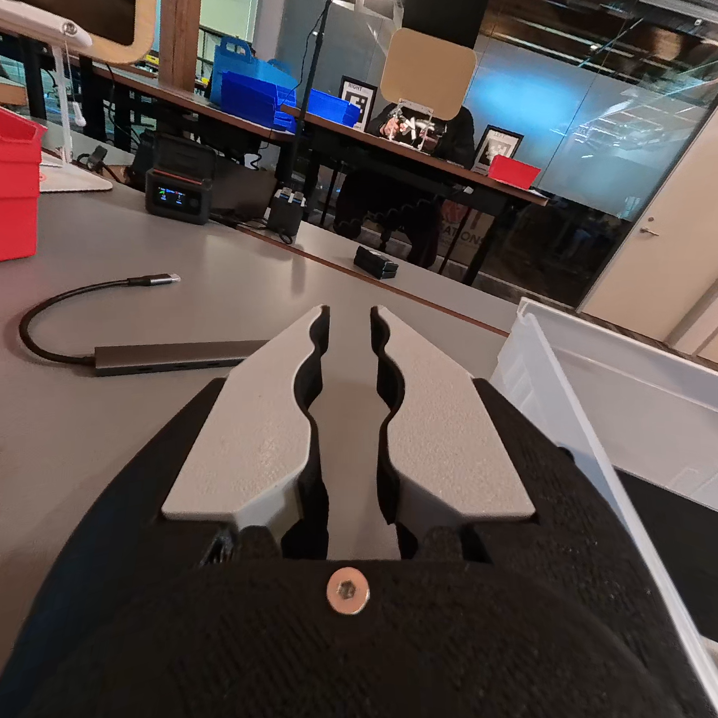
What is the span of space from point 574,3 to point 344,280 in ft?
12.823

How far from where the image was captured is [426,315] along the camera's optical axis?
1.528 feet

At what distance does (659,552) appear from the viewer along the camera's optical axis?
0.180 metres

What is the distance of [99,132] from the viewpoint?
197.1 cm

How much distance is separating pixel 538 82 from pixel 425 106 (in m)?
2.406

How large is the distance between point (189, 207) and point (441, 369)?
47.4 cm

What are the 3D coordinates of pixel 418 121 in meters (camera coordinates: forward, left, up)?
(1.672, -0.280, 1.142)

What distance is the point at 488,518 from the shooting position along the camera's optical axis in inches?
2.58

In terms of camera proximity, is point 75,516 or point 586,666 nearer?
point 586,666

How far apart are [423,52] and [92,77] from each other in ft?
5.051

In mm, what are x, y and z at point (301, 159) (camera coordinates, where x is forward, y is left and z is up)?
(1902, 316, 1093)

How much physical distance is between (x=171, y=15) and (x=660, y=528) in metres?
3.299

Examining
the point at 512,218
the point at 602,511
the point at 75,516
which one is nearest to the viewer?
the point at 602,511

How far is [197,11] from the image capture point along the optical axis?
87.33 inches

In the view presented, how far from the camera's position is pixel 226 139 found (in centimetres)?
171.4

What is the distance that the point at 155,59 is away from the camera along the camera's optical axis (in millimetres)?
3033

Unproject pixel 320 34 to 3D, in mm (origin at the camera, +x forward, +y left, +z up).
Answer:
(1317, 150, 1250)

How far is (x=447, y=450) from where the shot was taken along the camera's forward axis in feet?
0.253

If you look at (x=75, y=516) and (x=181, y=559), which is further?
(x=75, y=516)

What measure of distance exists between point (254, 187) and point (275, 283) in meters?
0.276

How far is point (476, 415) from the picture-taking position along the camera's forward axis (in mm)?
86

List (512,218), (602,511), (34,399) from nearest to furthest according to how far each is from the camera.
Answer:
(602,511) < (34,399) < (512,218)

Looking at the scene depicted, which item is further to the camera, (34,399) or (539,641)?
(34,399)
